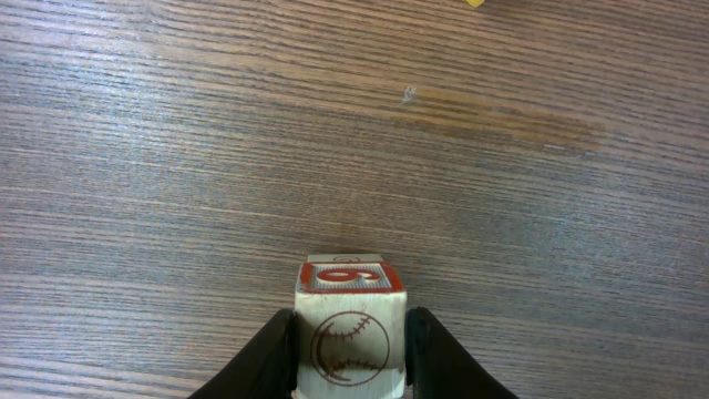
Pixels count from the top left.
> What's the fingertip-to-target distance if the target is the red-topped block at pixel x=349, y=340?
About 0.4 cm.
